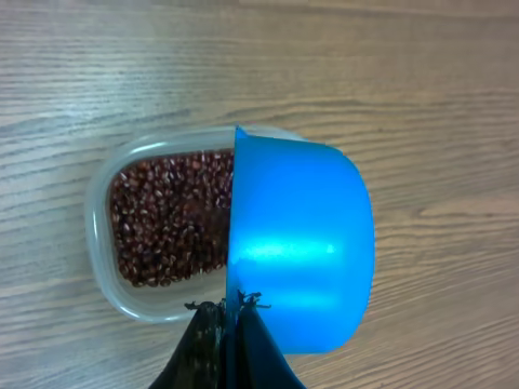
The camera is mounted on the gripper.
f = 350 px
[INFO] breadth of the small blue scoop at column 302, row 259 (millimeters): 44
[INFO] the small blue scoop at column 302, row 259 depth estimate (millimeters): 101
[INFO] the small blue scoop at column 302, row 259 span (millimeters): 70
